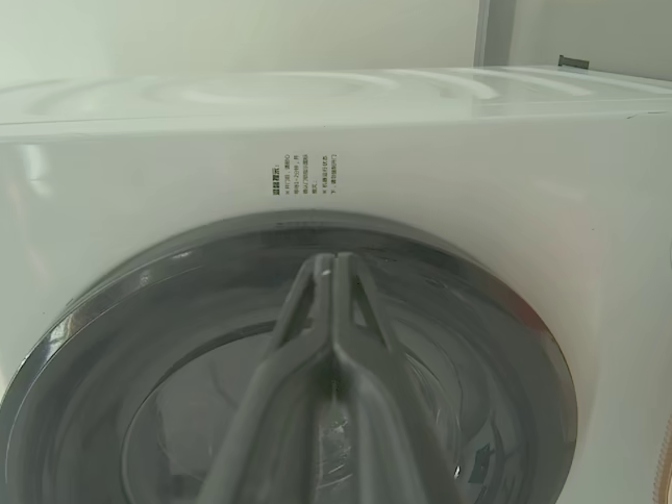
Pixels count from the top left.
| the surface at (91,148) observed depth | 369 millimeters |
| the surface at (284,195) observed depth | 392 millimeters |
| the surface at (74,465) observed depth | 440 millimeters |
